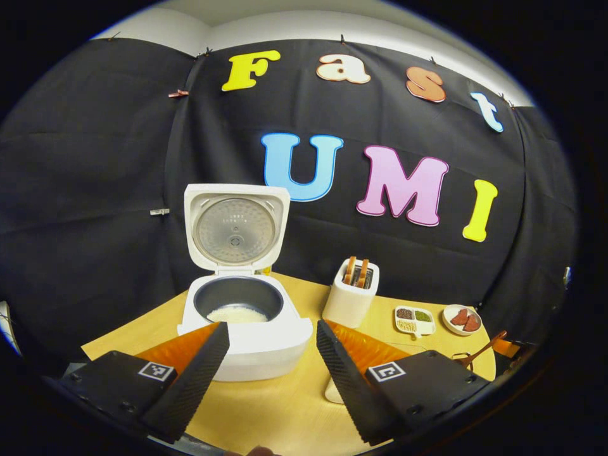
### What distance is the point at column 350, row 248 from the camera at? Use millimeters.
790mm

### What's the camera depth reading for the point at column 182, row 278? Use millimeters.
908mm

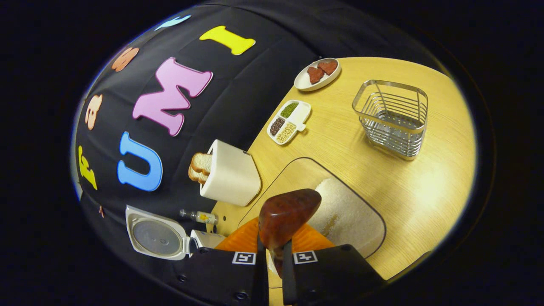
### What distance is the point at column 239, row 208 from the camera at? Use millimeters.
444mm

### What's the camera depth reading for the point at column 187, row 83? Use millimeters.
429mm

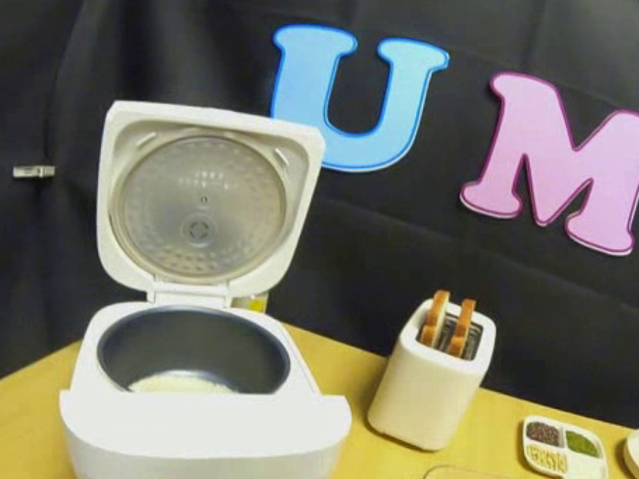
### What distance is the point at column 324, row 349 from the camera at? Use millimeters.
783mm

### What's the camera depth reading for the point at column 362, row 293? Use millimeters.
850mm

